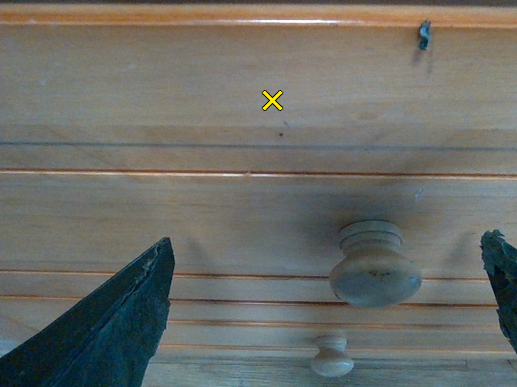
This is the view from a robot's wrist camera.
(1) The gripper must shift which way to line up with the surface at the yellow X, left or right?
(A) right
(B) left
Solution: B
